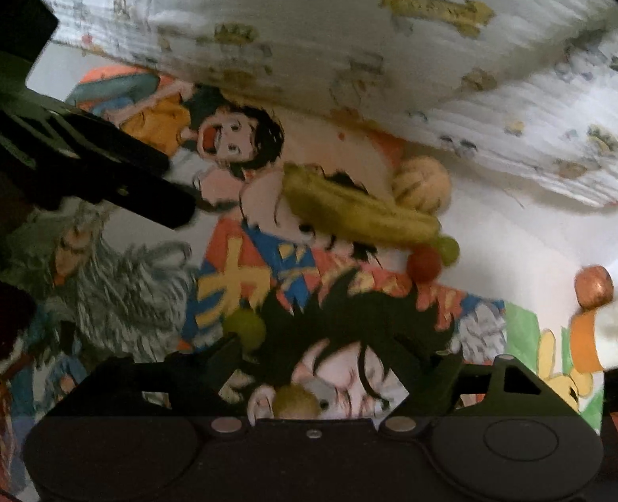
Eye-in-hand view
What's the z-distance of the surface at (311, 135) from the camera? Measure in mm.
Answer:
It's 259 mm away.
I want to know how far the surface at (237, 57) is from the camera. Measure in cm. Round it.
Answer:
Looks like 20 cm.
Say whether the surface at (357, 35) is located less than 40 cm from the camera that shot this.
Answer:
Yes
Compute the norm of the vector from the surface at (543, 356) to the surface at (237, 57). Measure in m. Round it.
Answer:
Best guess: 0.41 m.
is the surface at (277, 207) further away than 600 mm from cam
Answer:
No
